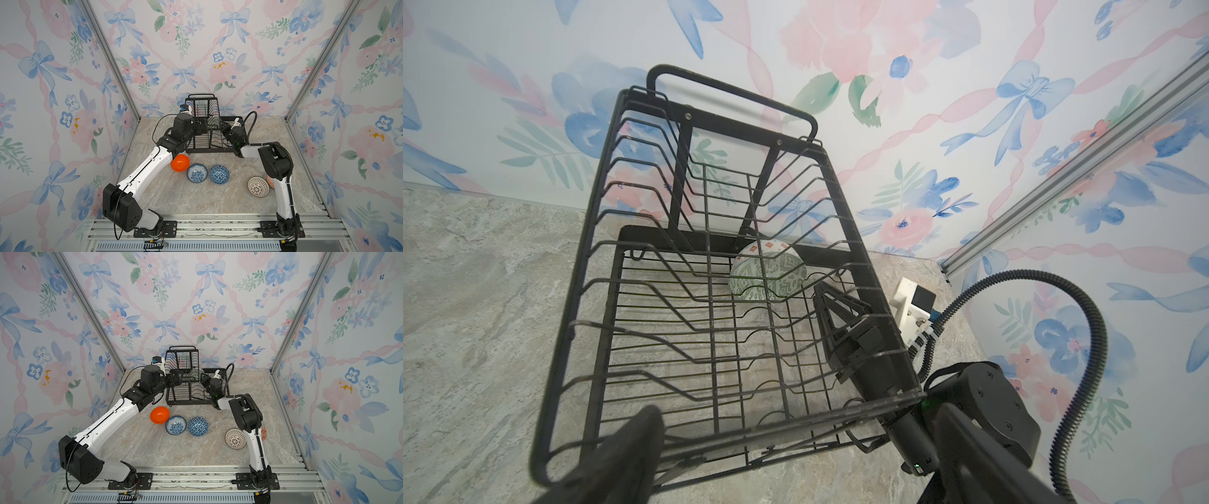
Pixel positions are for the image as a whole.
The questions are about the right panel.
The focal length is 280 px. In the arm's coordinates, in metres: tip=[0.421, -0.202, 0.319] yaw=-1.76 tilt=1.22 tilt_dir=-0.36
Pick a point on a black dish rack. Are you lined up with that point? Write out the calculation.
Black dish rack: at (672, 238)
Spot straight below the gripper: (681, 493)
Error right in the picture ≈ -0.086 m
Error up in the picture ≈ 0.264 m
Picture right, in the arm's axes = (cos(yaw), sin(yaw)) = (cos(-1.76), sin(-1.76)) = (-0.188, -0.982)
Picture up, in the arm's axes = (-sin(yaw), cos(yaw)) = (0.982, -0.188)
Move = error right × picture right + error up × picture up = -0.086 × (-0.188, -0.982) + 0.264 × (0.982, -0.188) = (0.275, 0.035) m
Target = tip + move = (0.421, -0.202) + (0.275, 0.035) = (0.696, -0.167) m
Length of the move = √(0.275² + 0.035²) = 0.277 m
Lined up (within 0.02 m)? 0.277 ≥ 0.02, so no
